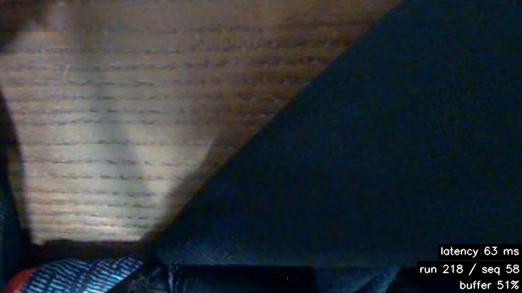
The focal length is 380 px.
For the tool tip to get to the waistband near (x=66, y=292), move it 5.1 cm left, 0.0 cm down and 0.5 cm back.
